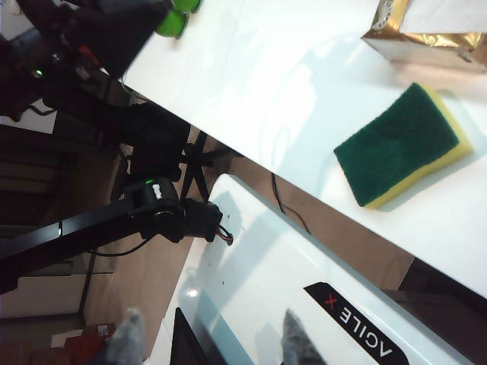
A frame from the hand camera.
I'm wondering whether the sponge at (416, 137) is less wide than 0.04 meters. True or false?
False.
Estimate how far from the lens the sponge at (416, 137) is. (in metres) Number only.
0.296
